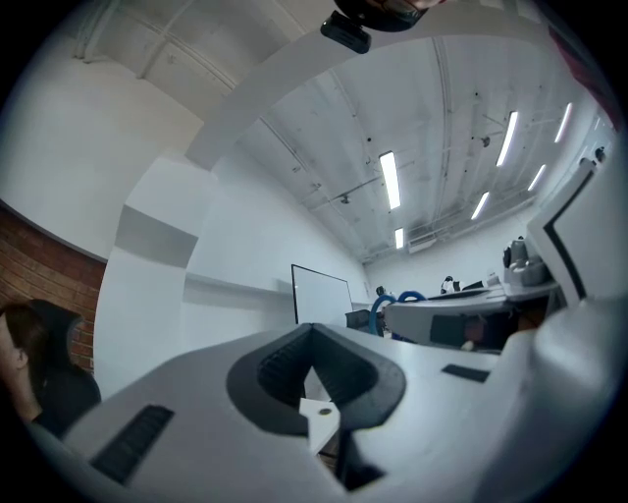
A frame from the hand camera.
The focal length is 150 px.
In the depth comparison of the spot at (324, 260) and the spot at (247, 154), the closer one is the spot at (247, 154).
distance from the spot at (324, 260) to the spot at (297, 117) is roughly 2.1 metres
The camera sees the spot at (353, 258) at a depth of 4.5 metres.
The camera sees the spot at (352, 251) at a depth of 4.5 metres.
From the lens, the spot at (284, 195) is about 2.0 metres away.
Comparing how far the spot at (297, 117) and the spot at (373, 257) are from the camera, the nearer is the spot at (297, 117).
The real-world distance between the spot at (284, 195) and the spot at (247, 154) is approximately 0.7 metres.
